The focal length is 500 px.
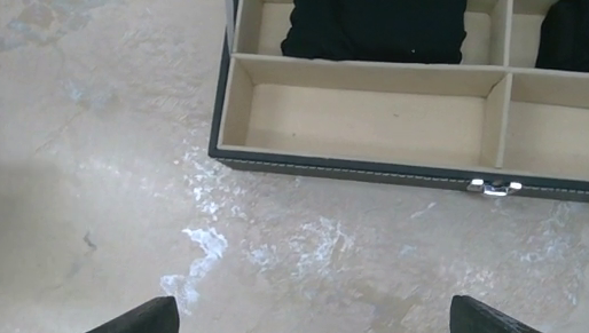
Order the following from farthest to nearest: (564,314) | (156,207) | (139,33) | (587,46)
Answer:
(139,33)
(156,207)
(564,314)
(587,46)

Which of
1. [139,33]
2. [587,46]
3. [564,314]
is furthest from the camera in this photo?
[139,33]

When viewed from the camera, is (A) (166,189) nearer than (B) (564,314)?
No

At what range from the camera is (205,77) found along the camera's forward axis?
36.7 cm

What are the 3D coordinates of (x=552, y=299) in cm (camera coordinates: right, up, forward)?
(16.2, -8.3, 29.9)

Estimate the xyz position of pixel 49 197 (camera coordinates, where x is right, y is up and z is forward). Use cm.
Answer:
(-18.0, -2.3, 37.3)

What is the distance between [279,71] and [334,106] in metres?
0.046

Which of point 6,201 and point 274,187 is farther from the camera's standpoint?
point 6,201

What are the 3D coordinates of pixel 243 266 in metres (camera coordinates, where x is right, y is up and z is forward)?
(-0.034, -0.068, 0.339)

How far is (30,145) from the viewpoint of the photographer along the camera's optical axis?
38.3 centimetres

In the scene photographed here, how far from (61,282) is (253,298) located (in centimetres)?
14.2

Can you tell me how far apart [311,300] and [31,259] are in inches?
8.16

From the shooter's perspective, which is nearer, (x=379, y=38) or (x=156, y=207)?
(x=379, y=38)

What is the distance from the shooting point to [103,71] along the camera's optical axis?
383mm

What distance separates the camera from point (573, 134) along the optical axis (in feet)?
1.026

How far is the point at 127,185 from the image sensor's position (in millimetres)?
364

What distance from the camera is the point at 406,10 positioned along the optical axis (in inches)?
11.72

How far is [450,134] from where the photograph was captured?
0.324 metres

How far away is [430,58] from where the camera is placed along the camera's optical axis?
29.4cm

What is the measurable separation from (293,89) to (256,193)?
7.7 cm

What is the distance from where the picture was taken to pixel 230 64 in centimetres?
31.3

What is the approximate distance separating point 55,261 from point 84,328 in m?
0.053

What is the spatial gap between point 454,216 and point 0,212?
1.078ft
